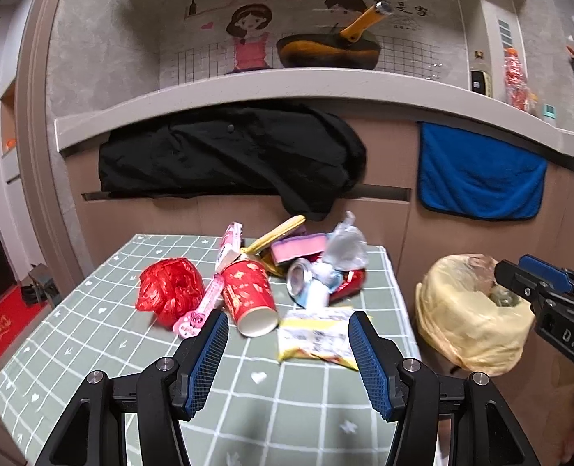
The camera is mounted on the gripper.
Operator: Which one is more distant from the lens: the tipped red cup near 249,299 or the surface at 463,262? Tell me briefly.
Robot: It's the surface at 463,262.
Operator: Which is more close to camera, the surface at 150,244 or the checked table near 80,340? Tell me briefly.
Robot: The checked table near 80,340, I think.
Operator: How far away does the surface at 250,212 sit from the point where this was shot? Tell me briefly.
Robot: Around 518 mm.
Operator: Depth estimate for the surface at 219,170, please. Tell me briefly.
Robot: It's roughly 463 mm from the lens.
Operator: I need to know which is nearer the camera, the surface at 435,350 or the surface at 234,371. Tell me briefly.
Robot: It's the surface at 234,371.
